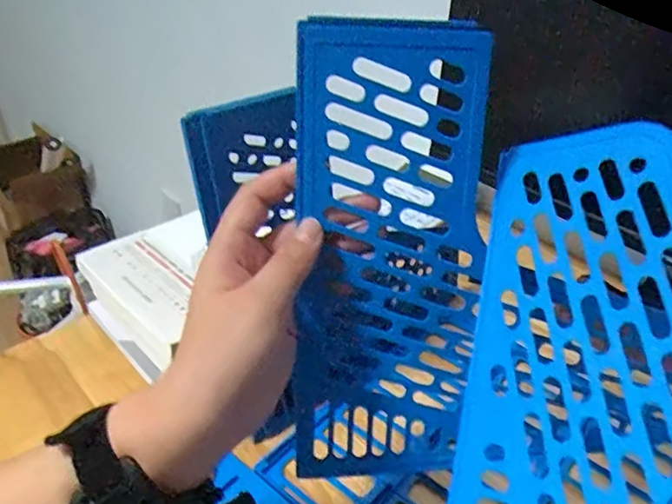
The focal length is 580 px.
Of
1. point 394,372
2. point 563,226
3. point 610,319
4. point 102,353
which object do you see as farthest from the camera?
point 102,353

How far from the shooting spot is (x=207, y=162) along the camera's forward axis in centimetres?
35.5

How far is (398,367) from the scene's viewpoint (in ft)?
1.063

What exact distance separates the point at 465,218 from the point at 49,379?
0.418m

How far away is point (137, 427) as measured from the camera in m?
0.263

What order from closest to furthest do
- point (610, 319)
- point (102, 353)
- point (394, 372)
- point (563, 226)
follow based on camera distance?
1. point (610, 319)
2. point (563, 226)
3. point (394, 372)
4. point (102, 353)

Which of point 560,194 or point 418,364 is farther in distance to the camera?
point 418,364

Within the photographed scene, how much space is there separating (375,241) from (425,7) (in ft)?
1.207

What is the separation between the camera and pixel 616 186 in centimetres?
26.1

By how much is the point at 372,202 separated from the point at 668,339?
14.4 cm

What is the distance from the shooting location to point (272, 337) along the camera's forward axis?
26.5 cm

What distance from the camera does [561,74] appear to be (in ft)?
1.968

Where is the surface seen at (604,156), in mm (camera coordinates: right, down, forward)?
(125, -44, 270)

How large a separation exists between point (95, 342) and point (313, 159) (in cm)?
33.5

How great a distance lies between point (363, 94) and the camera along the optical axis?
0.275 m

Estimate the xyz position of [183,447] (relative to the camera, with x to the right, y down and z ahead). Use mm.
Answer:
(-70, 90, 266)

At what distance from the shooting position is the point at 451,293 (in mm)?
317

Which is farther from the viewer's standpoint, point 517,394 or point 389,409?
point 389,409

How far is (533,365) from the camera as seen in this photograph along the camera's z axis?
0.259m

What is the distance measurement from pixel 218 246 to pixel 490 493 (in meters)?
0.168

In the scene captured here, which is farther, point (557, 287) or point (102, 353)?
point (102, 353)

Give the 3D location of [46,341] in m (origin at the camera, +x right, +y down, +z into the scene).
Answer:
(-0.251, 0.078, 0.500)

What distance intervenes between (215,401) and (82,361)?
32.0 cm
